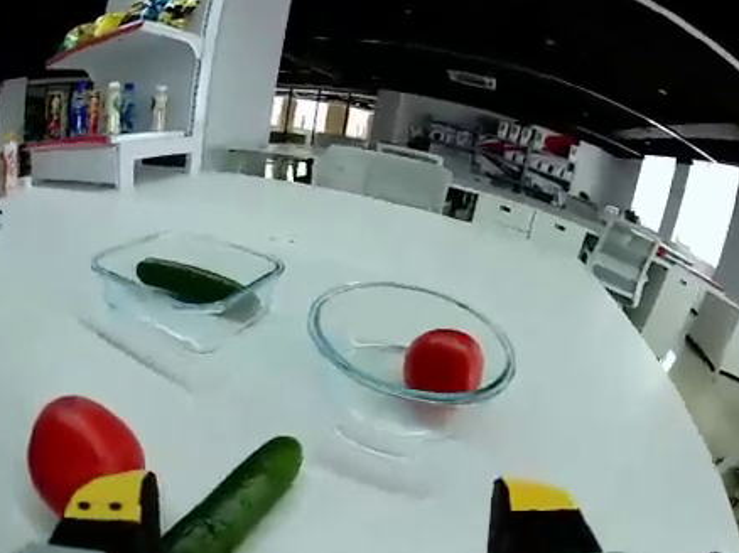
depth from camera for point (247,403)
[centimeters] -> 24.7 cm
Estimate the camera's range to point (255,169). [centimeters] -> 323.8 cm
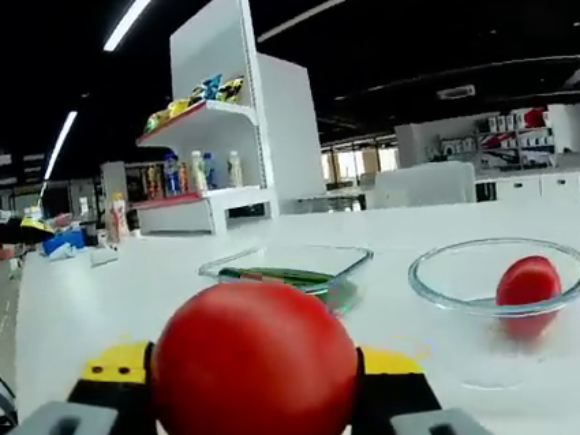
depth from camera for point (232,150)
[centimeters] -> 136.0 cm
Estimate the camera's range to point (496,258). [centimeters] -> 24.7 cm
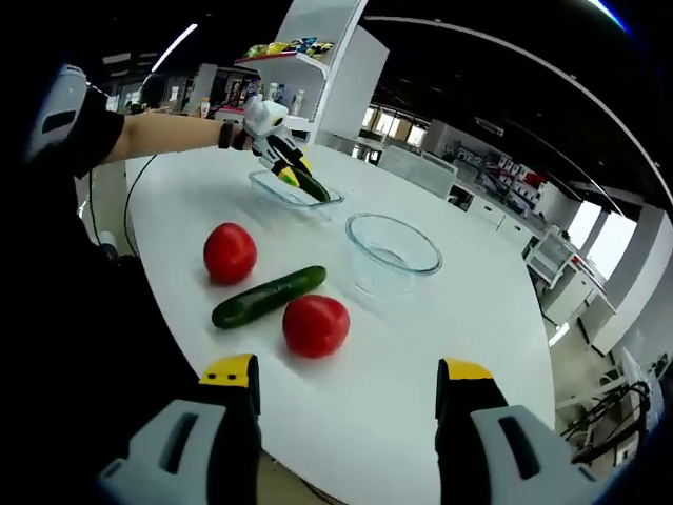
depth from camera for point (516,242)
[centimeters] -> 176.1 cm
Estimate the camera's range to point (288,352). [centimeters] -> 21.3 cm
